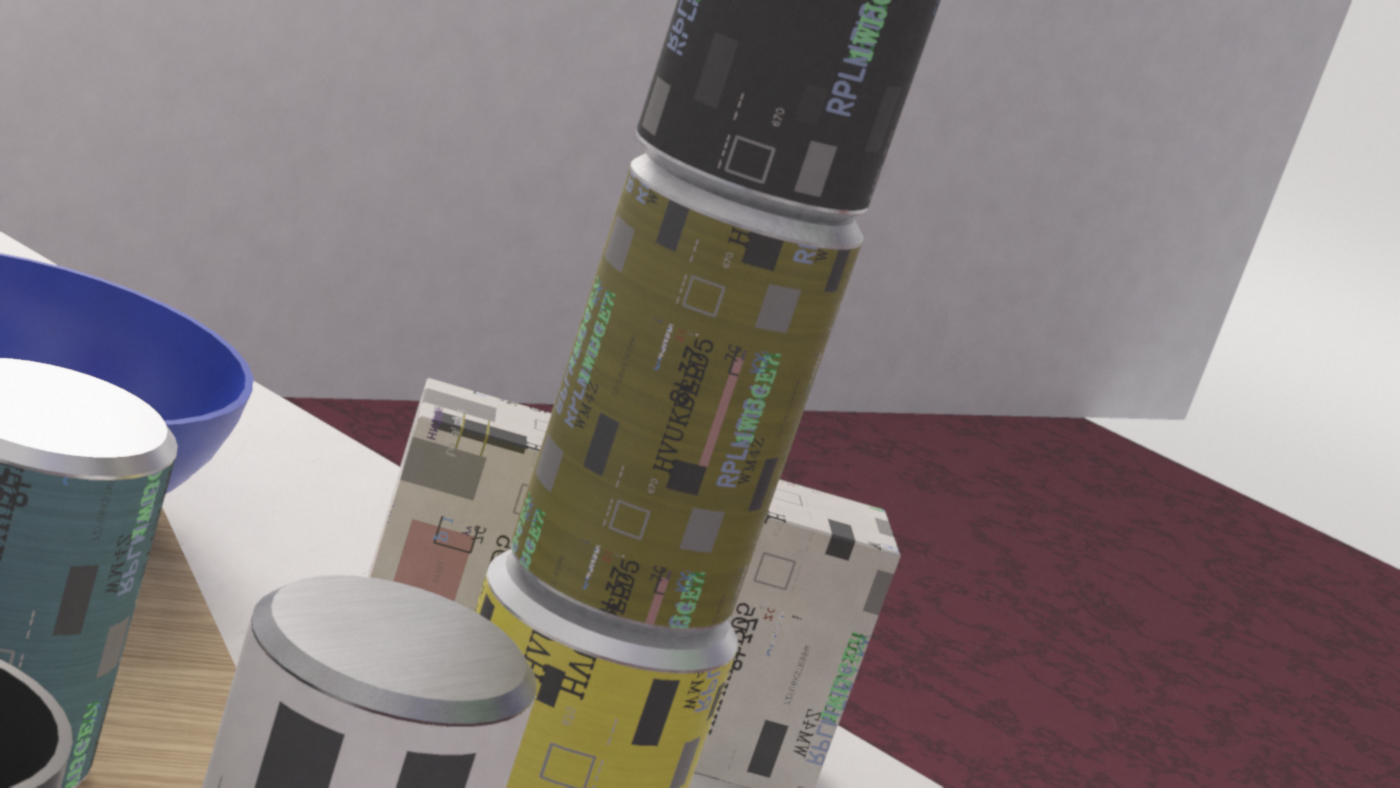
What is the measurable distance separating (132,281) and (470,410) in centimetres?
283.0

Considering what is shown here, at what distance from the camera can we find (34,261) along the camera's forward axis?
92.5 cm

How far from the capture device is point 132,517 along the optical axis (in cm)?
64.7

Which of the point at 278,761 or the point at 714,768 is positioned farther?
the point at 714,768

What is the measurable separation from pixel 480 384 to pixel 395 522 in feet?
10.83

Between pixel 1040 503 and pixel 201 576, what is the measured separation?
12.625 feet

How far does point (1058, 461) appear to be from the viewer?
4946mm

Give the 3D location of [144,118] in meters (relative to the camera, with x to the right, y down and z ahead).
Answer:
(-0.806, -0.400, 3.422)

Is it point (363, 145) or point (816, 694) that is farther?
point (363, 145)

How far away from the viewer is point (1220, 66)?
5146mm

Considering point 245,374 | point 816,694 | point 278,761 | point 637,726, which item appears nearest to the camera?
point 278,761

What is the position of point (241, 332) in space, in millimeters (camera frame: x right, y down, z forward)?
(-719, -96, 3700)

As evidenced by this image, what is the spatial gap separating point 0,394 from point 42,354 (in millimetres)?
281

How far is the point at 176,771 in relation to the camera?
71.4cm

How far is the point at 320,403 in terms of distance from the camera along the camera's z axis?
12.589 ft

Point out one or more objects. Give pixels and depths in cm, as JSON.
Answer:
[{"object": "can", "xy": [679, 404], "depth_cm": 62.0}]

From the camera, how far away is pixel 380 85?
367.6 cm

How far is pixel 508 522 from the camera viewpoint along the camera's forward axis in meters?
0.80
